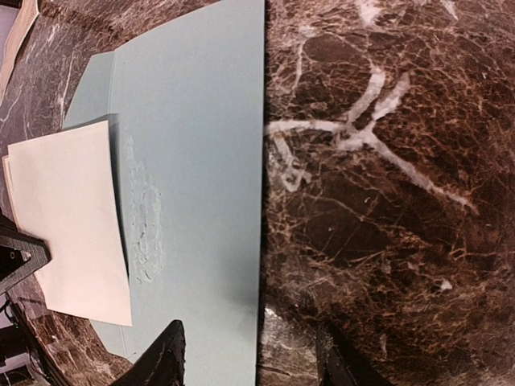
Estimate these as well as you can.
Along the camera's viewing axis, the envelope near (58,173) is 15.2 centimetres out.
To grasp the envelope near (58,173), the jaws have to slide left.
